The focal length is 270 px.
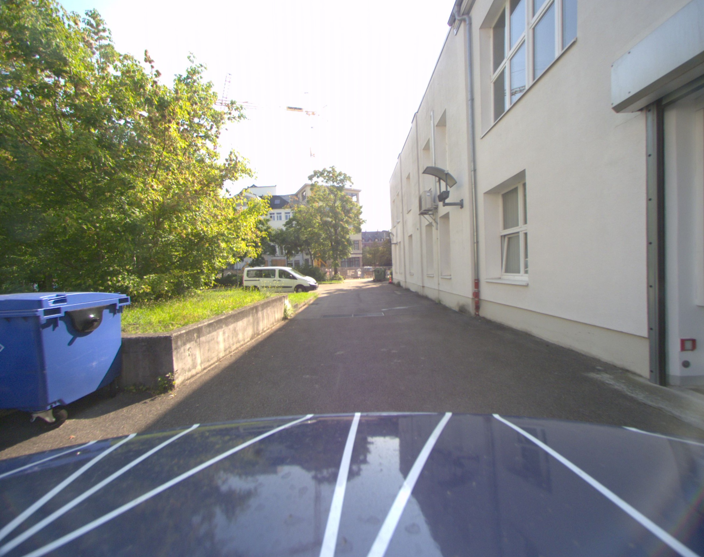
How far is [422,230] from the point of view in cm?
1270

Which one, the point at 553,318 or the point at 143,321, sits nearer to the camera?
the point at 553,318

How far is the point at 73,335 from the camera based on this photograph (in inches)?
110

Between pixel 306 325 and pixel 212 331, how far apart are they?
3999mm

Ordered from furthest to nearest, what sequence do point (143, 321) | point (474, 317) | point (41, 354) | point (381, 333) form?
point (474, 317) → point (381, 333) → point (143, 321) → point (41, 354)

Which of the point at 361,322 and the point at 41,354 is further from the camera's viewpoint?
the point at 361,322

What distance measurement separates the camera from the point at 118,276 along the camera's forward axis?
256 inches

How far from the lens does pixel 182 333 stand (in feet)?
14.0

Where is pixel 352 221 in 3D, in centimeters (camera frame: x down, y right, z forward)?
(-689, 15, 3252)

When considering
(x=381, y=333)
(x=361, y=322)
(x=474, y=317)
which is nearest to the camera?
(x=381, y=333)

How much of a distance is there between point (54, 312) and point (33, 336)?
0.34 meters

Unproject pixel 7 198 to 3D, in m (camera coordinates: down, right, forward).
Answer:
(-1.39, -6.01, 4.87)

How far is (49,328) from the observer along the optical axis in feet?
8.63

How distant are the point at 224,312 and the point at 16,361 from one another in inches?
130

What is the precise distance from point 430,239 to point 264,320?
328 inches

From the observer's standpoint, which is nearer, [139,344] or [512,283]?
[139,344]

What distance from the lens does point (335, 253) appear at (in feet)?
112

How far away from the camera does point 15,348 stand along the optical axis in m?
2.44

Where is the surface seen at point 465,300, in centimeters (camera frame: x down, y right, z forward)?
(64, 343, 797)

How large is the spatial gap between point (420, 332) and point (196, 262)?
6.75 metres

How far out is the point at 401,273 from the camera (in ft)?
65.4

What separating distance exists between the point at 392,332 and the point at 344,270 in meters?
37.0

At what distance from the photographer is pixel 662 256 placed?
2886mm
